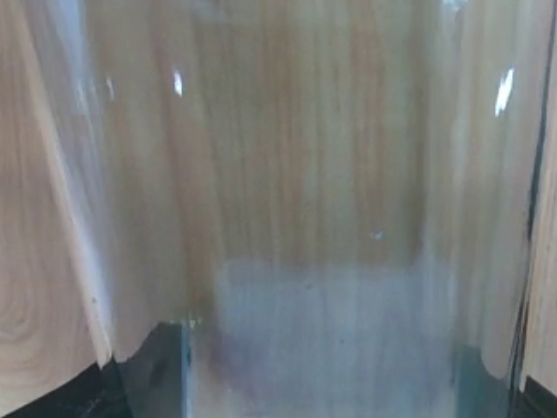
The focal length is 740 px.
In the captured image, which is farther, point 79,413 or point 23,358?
point 23,358

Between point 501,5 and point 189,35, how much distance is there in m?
0.049

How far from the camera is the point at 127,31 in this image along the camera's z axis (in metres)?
0.123

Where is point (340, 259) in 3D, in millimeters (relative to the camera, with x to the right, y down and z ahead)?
(12, 9, 137)

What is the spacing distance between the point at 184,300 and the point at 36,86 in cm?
4.7

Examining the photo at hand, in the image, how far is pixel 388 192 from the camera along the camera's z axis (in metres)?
0.130

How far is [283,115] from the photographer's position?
126mm

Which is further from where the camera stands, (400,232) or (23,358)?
(23,358)

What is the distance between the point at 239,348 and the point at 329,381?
2.0cm

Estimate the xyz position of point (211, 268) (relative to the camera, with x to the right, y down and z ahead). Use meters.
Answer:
(-0.012, 0.011, 0.141)

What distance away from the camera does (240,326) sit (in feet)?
0.481

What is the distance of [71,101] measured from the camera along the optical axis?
0.130m

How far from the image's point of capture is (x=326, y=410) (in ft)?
0.506

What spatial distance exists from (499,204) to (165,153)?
5.9 cm

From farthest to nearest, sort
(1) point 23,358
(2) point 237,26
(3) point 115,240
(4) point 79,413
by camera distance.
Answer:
(1) point 23,358 → (3) point 115,240 → (2) point 237,26 → (4) point 79,413

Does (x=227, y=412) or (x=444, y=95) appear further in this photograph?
(x=227, y=412)

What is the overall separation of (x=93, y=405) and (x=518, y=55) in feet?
0.271

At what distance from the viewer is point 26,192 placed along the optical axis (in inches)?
5.56

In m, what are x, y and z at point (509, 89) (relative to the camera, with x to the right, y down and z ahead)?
(0.038, -0.019, 0.119)

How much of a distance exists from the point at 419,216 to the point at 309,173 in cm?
2.1

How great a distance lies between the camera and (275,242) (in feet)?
0.449

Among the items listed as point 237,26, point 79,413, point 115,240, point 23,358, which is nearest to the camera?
point 79,413

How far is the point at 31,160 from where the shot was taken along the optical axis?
0.138 meters
